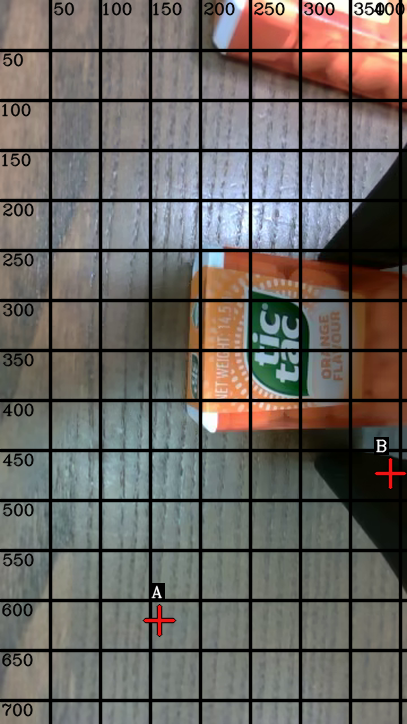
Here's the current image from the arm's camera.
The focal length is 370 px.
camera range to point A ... 8.8cm.
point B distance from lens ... 8.4cm.
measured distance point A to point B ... 6.5cm.
